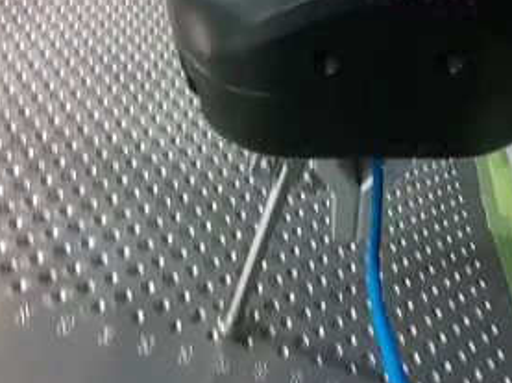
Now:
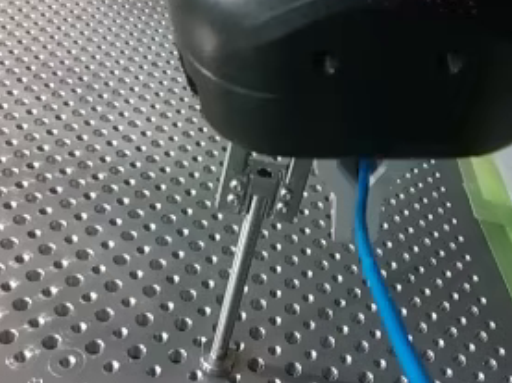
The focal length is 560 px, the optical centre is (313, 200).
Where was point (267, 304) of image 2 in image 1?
[282, 282]
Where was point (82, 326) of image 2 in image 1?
[114, 279]
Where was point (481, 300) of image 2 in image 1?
[486, 305]
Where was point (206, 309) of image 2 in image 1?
[226, 278]
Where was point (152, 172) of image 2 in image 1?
[189, 150]
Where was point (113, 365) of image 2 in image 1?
[139, 316]
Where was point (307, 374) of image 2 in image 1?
[314, 349]
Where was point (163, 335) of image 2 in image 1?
[186, 296]
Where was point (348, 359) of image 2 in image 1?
[353, 341]
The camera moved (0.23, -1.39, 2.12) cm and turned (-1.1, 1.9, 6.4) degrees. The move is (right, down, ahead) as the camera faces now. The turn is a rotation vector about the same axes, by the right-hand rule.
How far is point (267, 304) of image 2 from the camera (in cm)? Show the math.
In image 1: (282, 282)
Lens distortion: small
With the camera's turn undone = (282, 282) rotated by (1.1, -1.9, -6.4) degrees = (272, 275)
Shift in y = 275 - 304 = -29 px
Pixels from centre = 275 - 200 = 75 px
Depth = (focal length * move down - pixels from centre * move ahead) / shift = (560 * (-1.39) - 75 * 2.12) / (-29) = (-778.4 - 159) / (-29) = -937.4 / (-29) = 32.3 cm
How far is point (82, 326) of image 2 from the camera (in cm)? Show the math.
In image 1: (114, 279)
Lens distortion: small
With the camera's turn undone = (114, 279) rotated by (1.1, -1.9, -6.4) degrees = (103, 292)
Shift in y = 292 - 326 = -34 px
Pixels from centre = 292 - 200 = 92 px
Depth = (focal length * move down - pixels from centre * move ahead) / shift = (560 * (-1.39) - 92 * 2.12) / (-34) = (-778.4 - 195.04) / (-34) = -973.44 / (-34) = 28.6 cm
